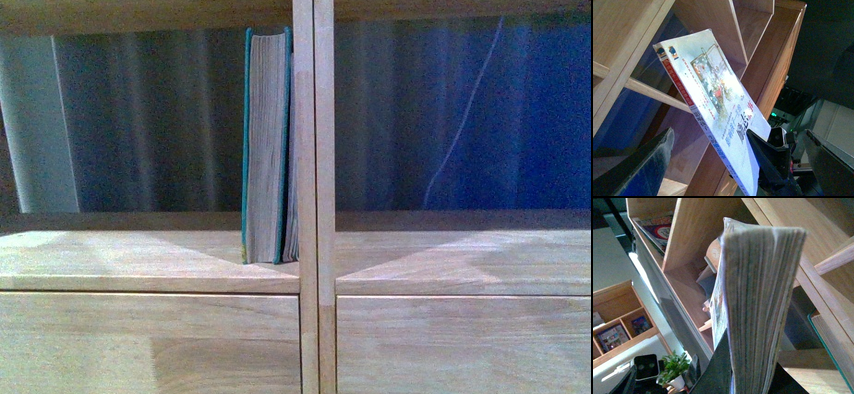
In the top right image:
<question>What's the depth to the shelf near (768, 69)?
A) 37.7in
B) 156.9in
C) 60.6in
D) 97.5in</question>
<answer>A</answer>
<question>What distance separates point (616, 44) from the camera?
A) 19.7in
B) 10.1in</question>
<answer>B</answer>
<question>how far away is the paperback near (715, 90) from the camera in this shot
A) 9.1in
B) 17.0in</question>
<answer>A</answer>
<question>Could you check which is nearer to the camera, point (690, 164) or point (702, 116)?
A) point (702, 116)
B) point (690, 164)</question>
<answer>A</answer>
